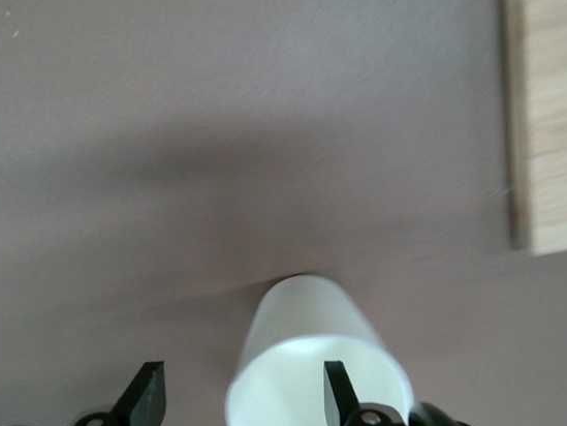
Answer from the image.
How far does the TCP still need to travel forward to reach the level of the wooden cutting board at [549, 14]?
3.2cm

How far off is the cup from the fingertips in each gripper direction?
2.6cm right, 2.1cm up, 0.3cm forward

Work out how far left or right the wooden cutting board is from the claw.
13.8cm right

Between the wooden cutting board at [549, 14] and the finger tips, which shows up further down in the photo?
the finger tips

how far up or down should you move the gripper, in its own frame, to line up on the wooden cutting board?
15.5cm up

